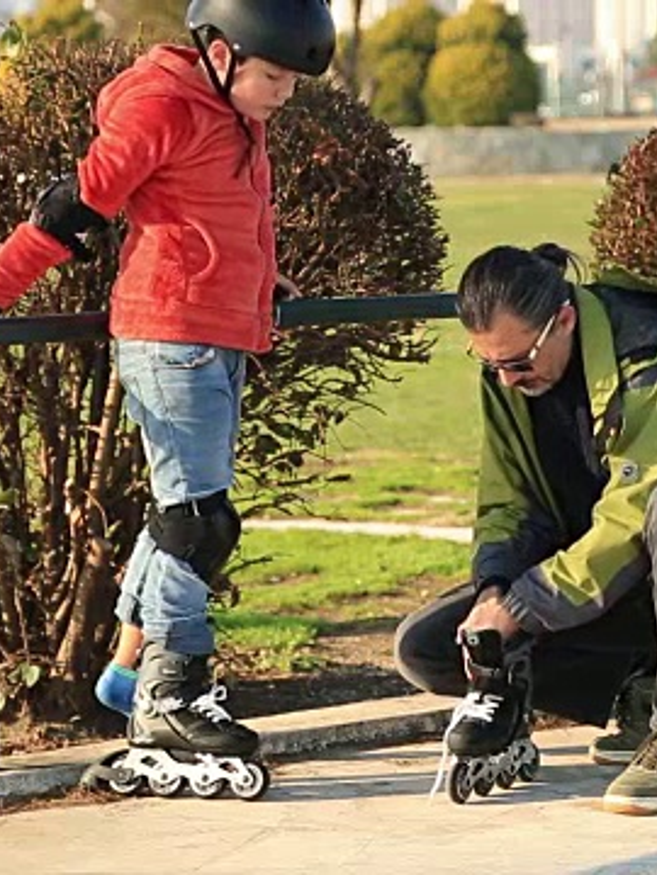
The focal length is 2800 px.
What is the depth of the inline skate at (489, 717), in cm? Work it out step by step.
Edge pixels: (494, 629), (463, 804)
Physical span ≈ 34.5 cm
Apparent span = √((494 - 463)² + (804 - 629)²) = 178 px
Depth = focal length · physical span / apparent span = 2800 · 34.5 / 178 = 542.7 cm
